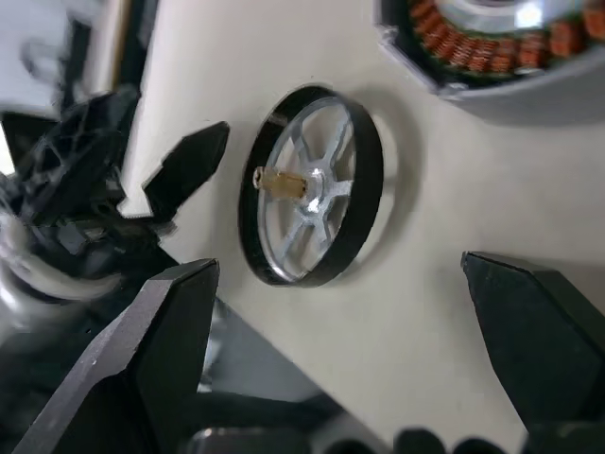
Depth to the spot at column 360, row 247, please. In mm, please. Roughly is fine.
134 mm
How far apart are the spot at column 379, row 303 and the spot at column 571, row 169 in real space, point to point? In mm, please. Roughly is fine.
69 mm
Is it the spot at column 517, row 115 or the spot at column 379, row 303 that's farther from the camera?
the spot at column 379, row 303
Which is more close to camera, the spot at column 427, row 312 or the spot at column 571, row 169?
the spot at column 571, row 169
